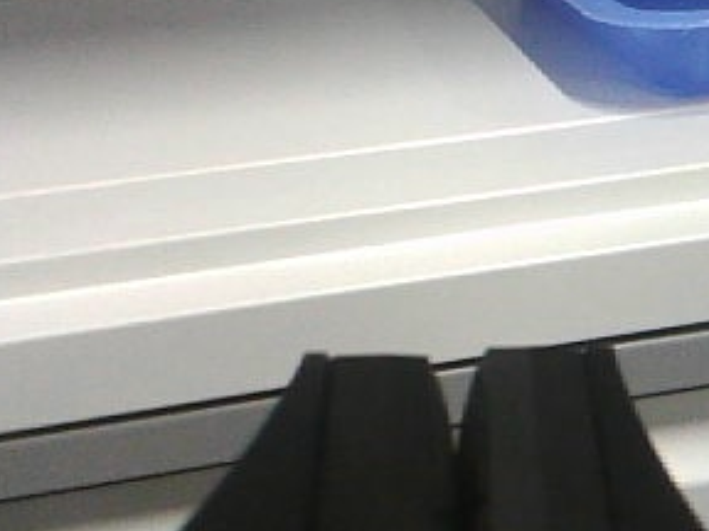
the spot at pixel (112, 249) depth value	323 mm.
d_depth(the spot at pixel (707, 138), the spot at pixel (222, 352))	49 mm.
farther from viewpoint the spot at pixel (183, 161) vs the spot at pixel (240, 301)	The spot at pixel (183, 161).
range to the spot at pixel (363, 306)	308 mm.
